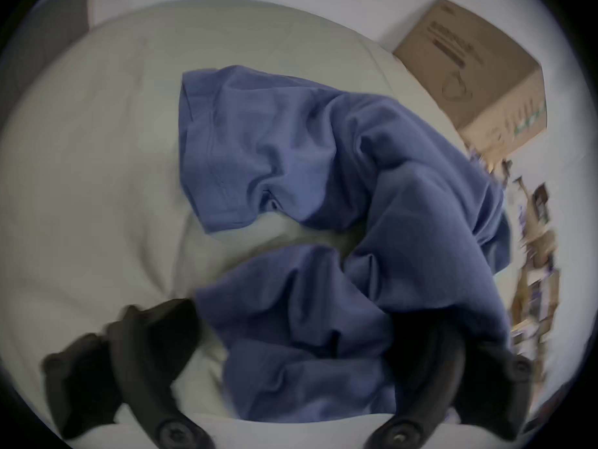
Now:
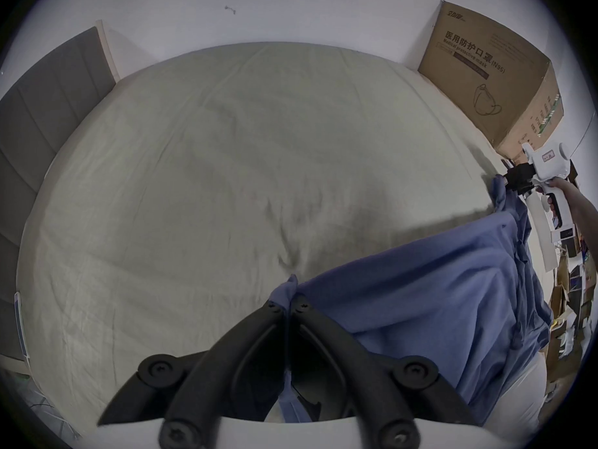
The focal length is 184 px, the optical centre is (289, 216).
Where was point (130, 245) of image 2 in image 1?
out of view
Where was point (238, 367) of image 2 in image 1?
on the gripper
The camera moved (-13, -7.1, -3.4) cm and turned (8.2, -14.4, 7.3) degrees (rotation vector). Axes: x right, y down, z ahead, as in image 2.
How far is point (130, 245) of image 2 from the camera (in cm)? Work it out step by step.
In image 1: out of view, so can't triangulate
Estimated depth: about 13.8 cm
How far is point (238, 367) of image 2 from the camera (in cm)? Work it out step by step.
In image 1: it moves with the camera, so can't triangulate
Estimated depth: about 4.5 cm
